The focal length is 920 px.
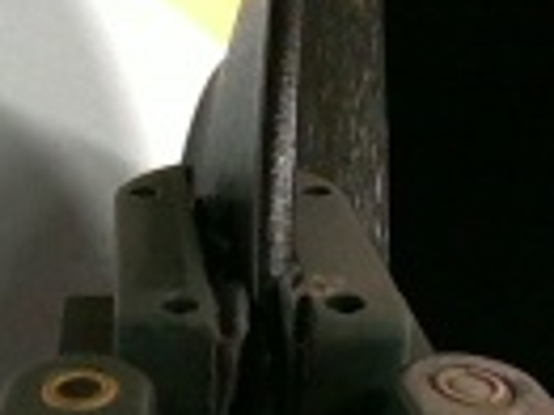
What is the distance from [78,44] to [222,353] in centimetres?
19.5

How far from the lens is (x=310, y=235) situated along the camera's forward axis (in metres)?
0.098

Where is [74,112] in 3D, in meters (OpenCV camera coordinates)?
(-0.057, -0.027, 0.253)

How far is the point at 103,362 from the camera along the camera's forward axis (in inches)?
3.00

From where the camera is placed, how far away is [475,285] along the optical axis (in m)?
1.123

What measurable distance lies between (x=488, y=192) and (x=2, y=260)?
97.4 centimetres

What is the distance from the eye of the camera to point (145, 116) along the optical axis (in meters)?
0.293

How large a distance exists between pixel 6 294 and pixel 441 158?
99.1 cm

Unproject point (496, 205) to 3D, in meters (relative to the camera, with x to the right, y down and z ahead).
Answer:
(0.252, -0.002, 1.130)

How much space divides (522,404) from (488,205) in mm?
1083

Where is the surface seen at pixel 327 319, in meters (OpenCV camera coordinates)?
(0.004, 0.010, 0.080)

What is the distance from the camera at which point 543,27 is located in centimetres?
115.0

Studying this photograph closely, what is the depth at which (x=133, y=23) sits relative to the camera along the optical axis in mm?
295

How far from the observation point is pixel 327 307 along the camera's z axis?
8.4 cm

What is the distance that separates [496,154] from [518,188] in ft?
0.159

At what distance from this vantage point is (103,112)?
0.269 m

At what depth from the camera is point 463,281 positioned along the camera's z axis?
3.700 feet
